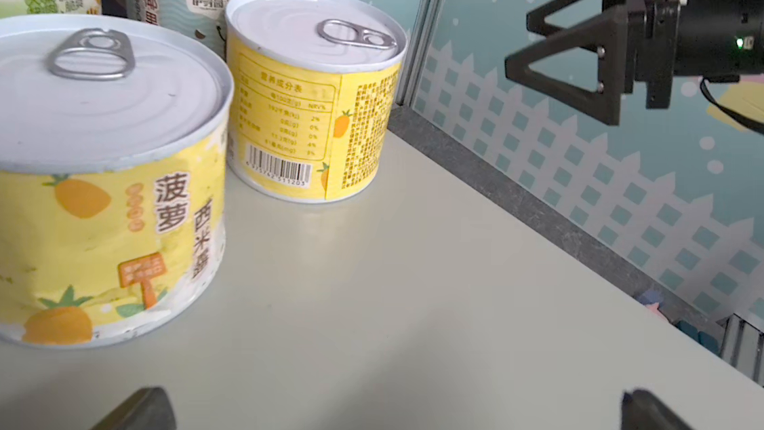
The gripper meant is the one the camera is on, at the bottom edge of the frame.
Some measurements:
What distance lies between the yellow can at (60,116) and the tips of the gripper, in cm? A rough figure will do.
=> 10 centimetres
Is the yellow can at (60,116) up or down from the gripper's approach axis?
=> up
